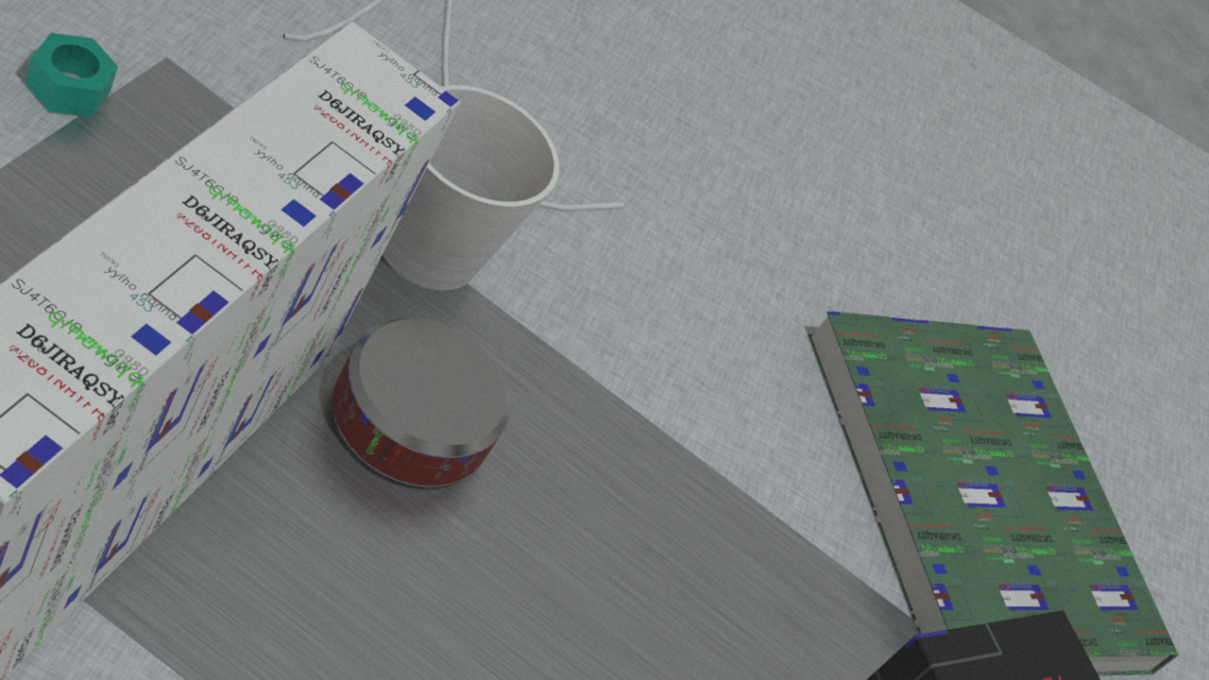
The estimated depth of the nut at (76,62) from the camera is 95 cm.
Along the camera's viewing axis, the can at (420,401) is 87 cm out.
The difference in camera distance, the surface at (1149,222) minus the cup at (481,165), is 34 cm.
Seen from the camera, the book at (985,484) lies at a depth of 102 cm.
